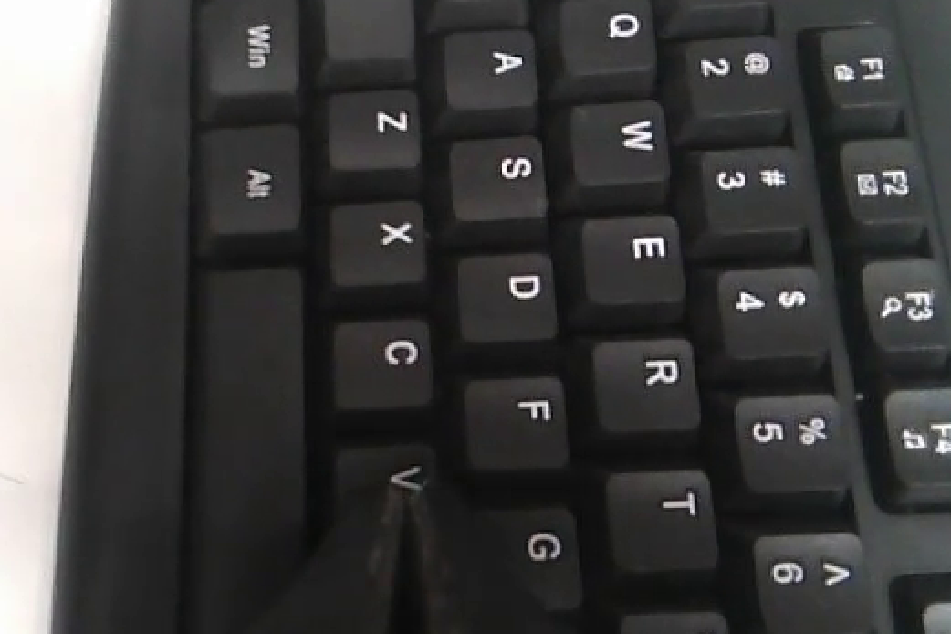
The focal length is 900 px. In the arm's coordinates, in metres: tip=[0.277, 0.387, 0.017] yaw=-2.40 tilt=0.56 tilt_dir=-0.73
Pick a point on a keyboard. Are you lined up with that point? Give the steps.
Keyboard: pixel (159, 307)
Where the gripper would land: (405, 596)
Error right in the picture ≈ -0.040 m
Error up in the picture ≈ 0.042 m
Picture right, in the arm's axes = (cos(yaw), sin(yaw)) = (cos(-2.40), sin(-2.40)) = (-0.737, -0.675)
Picture up, in the arm's axes = (-sin(yaw), cos(yaw)) = (0.675, -0.737)
Move = error right × picture right + error up × picture up = -0.040 × (-0.737, -0.675) + 0.042 × (0.675, -0.737) = (0.058, -0.004) m
Target = tip + move = (0.277, 0.387) + (0.058, -0.004) = (0.335, 0.383) m
Distance to move = √(0.058² + (-0.004)²) = 0.058 m
Lined up (within 0.02 m)? 0.058 ≥ 0.02, so no
